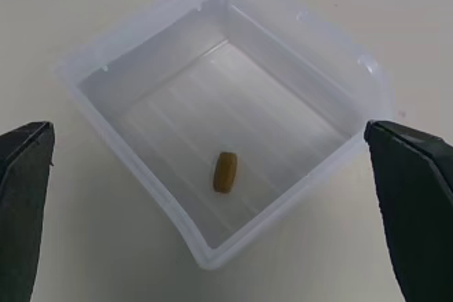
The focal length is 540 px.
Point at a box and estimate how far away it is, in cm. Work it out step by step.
Location: (220, 125)
Edges: (130, 172), (325, 22)
Size in pixels = √((325 - 130)² + (172 - 22)²) = 246 px
True size ≈ 13.4 cm
Distance from the camera = focal length · true size / size in pixels = 540 · 13.4 / 246 = 29.4 cm
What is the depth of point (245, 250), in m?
0.238
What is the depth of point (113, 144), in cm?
27.5
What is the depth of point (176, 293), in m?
0.230
